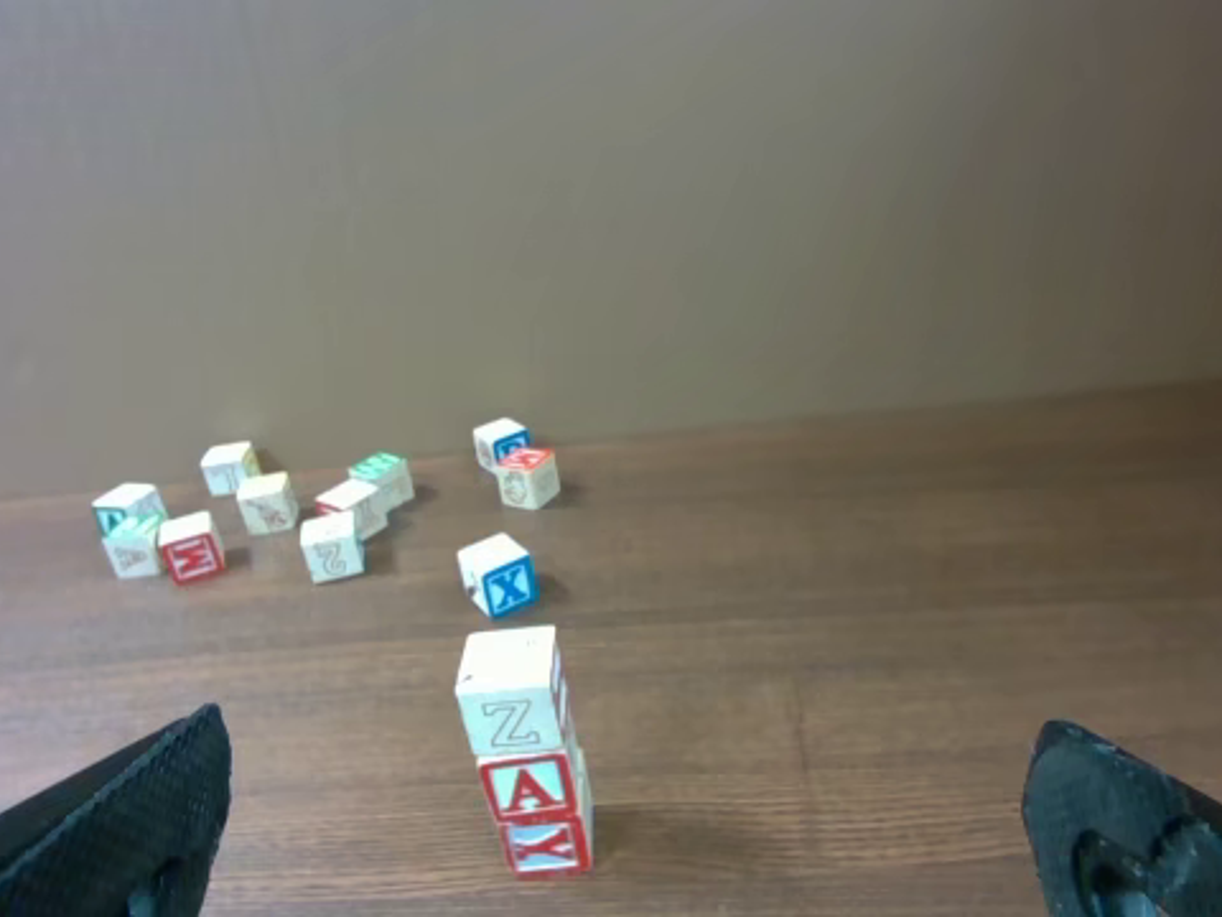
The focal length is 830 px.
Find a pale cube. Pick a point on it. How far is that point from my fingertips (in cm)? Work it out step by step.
Where the fingertips would meet: at (627, 759), depth ≈ 9.5 cm
Pale cube: at (334, 548), depth ≈ 48.3 cm
Forward = object depth − fingertip depth = 48.3 − 9.5 = 38.8 cm
Right of the fingertips ≈ -17.2 cm
Down from the fingertips ≈ 1.9 cm
Distance = √(forward² + right² + down²) = √(38.8² + (-17.2)² + 1.9²) = 42.5 cm
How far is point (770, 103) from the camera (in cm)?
54.0
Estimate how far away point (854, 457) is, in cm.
56.2
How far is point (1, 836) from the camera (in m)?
0.065
